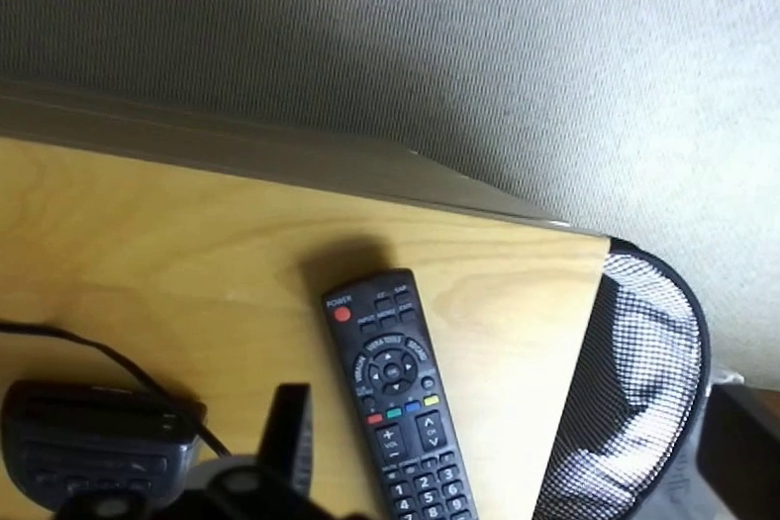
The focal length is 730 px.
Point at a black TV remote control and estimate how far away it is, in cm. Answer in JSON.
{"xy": [373, 307], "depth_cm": 37.5}
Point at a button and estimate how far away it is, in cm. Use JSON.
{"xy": [386, 433], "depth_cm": 39.7}
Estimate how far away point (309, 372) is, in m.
0.402
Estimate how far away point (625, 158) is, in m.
1.156
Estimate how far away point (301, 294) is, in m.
0.389
